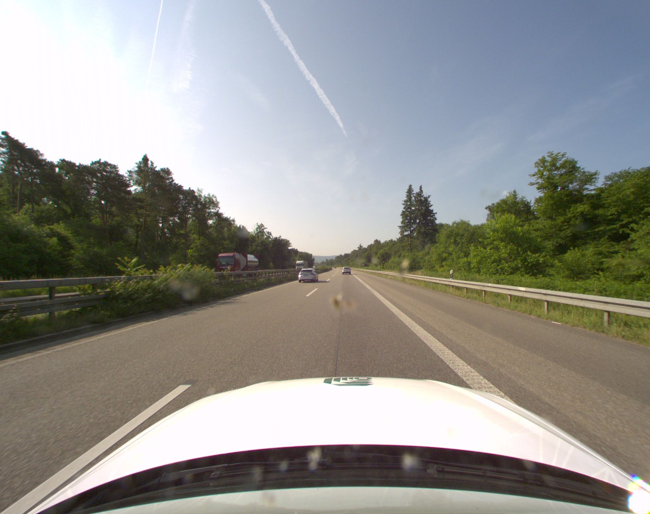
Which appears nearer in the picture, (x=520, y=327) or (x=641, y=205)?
(x=520, y=327)

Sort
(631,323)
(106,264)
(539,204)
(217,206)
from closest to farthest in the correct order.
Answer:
(631,323), (539,204), (106,264), (217,206)

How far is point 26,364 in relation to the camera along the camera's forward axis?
5401 millimetres

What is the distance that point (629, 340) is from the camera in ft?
17.8

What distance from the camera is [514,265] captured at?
17.9 metres

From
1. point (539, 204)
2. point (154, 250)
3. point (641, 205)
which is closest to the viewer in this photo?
point (641, 205)

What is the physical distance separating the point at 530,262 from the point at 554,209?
21.6 m

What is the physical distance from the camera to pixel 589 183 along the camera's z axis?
30605 millimetres

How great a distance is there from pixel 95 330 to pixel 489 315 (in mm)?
11133

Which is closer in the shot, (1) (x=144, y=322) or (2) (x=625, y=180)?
(1) (x=144, y=322)

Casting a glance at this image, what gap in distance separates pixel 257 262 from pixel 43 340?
44.5 m

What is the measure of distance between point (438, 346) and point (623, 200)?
3668cm

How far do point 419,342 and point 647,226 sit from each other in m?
17.6

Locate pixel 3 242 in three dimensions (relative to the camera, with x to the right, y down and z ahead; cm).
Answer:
(-2884, -127, 2865)

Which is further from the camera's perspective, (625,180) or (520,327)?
(625,180)

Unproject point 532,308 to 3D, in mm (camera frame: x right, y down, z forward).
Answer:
(6596, 1606, 8898)

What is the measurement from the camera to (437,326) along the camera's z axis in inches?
290

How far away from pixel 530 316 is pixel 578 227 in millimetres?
32418

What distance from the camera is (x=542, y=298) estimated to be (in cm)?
845

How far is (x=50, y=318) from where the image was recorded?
7.60m

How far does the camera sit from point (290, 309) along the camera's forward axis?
1107cm

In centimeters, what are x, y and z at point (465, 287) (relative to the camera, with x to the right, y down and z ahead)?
(708, 151, 1429)

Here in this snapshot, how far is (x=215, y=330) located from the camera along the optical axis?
7688mm
